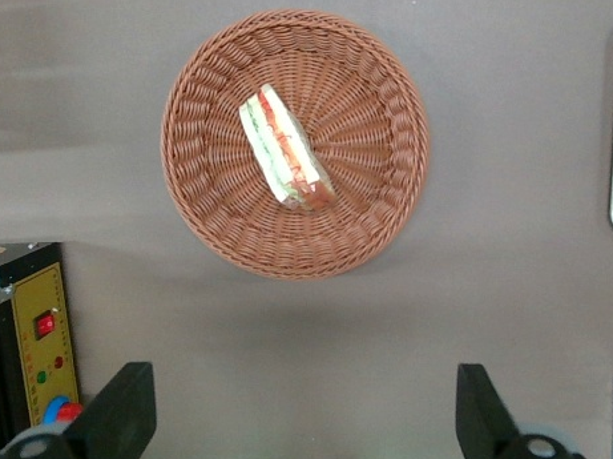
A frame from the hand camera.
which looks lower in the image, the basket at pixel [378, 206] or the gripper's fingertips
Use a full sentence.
In the image, the gripper's fingertips appear lower than the basket at pixel [378, 206].
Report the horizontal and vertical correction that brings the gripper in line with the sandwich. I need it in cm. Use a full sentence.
The move is 4.9 cm to the left and 5.2 cm up.
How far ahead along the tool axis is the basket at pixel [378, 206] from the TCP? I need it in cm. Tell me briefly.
About 44.1 cm along the axis.
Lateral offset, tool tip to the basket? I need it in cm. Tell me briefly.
It's 5.0 cm to the right.
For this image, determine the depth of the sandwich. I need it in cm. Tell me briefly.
The depth is 51.7 cm.
